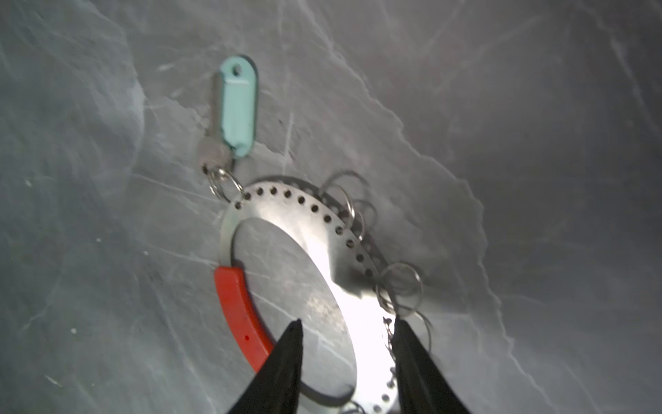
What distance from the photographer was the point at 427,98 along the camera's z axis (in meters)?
0.108

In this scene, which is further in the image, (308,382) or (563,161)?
(308,382)

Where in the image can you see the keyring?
(283,207)

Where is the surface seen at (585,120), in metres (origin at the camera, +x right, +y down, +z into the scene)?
(0.099, -0.031, 0.097)

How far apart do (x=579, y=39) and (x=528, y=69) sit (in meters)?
0.021

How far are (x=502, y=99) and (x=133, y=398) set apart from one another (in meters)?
0.284

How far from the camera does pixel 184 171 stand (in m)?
0.137

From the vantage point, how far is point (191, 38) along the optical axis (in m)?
0.128

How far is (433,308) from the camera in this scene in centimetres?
11.6

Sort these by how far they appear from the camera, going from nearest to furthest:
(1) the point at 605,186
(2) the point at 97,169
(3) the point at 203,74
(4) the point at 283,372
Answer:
1. (4) the point at 283,372
2. (1) the point at 605,186
3. (3) the point at 203,74
4. (2) the point at 97,169

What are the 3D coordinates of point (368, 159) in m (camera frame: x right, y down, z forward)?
(0.011, -0.019, 0.115)

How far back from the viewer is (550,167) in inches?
3.96

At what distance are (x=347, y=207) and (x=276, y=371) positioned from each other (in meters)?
0.071

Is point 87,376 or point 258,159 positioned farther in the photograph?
point 87,376

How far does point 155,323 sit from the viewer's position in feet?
0.500

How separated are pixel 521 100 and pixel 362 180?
7.6cm

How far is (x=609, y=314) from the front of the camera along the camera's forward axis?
0.101 m

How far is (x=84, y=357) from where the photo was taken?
169 mm
